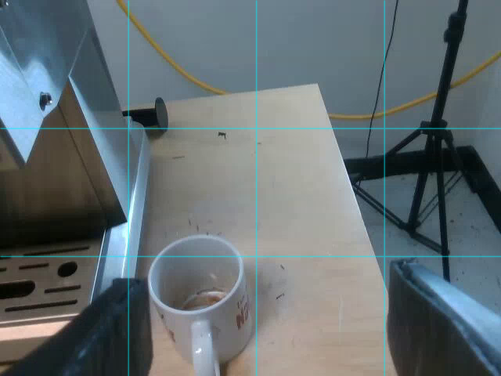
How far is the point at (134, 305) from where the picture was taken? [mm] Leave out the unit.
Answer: 105
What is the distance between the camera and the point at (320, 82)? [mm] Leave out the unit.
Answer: 1345
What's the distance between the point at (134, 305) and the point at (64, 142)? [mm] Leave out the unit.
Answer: 367
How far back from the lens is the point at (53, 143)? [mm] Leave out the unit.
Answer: 433
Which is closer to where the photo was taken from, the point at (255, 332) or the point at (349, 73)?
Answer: point at (255, 332)
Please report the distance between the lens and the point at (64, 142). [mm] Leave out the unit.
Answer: 434
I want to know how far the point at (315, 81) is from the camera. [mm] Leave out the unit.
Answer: 1342
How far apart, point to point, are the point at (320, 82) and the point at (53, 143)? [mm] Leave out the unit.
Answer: 1018
